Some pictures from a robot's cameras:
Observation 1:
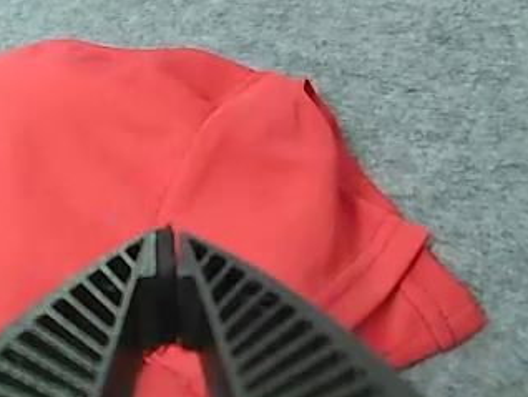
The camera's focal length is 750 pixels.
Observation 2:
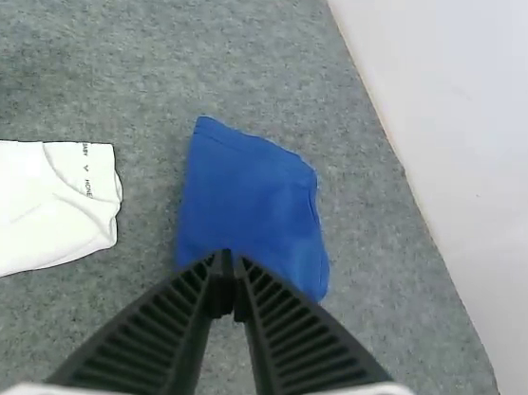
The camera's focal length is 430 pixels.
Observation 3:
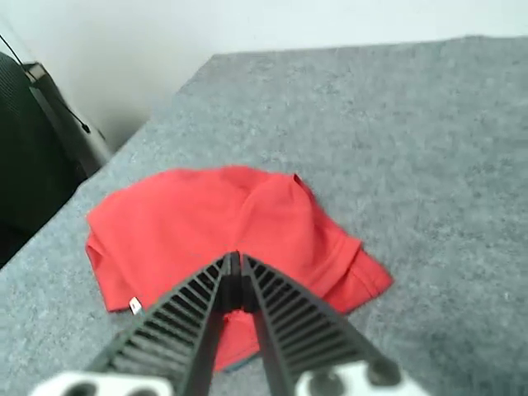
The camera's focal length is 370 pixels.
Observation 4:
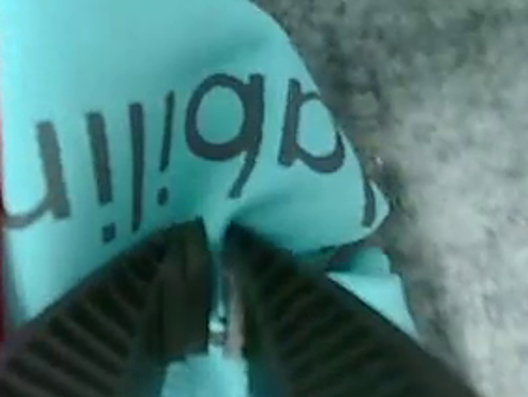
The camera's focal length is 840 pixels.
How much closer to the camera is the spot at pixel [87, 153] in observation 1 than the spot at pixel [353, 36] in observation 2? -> 33.2 cm
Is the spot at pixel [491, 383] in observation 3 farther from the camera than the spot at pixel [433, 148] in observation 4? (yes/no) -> yes
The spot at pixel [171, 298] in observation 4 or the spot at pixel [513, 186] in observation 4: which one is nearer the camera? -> the spot at pixel [171, 298] in observation 4
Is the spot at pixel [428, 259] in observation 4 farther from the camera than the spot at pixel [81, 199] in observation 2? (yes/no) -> no
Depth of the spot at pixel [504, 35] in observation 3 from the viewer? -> 40.5 cm
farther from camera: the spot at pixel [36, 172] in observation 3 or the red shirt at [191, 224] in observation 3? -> the spot at pixel [36, 172] in observation 3
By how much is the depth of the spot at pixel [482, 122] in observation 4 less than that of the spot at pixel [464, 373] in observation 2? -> 32.1 cm
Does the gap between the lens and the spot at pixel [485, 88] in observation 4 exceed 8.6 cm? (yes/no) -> yes
